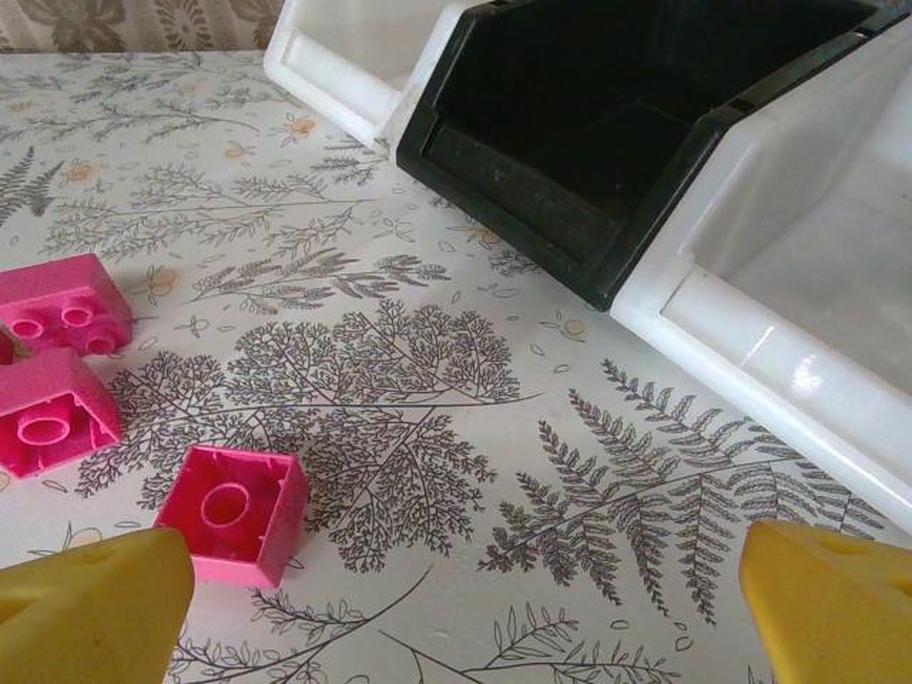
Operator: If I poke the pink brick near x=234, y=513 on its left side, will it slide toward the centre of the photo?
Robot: Yes
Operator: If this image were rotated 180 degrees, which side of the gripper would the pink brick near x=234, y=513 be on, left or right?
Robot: Right
